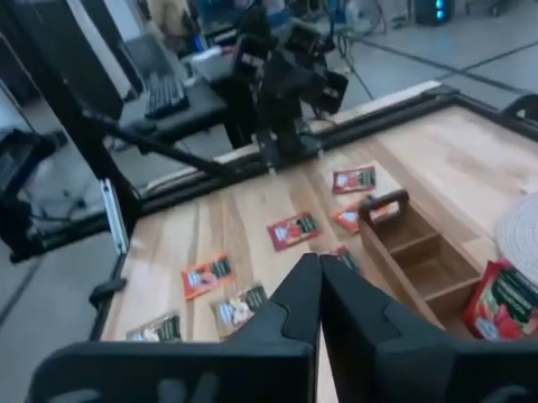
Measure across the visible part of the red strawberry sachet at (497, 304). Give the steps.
Physical size ≈ 5.8 cm
Opposite edges: (478, 288), (532, 333)
Size in the image = √((532 - 478)² + (333 - 288)²) = 70 px
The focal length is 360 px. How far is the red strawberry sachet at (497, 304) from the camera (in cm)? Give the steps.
Distance = focal length × physical size / size in the image = 360 × 5.8 / 70 = 29.8 cm
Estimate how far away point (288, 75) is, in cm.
51.9
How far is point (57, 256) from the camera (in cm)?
263.8
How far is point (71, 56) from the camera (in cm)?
367.7
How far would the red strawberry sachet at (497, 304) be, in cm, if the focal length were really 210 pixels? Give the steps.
Distance = focal length × physical size / size in the image = 210 × 5.8 / 70 = 17.4 cm
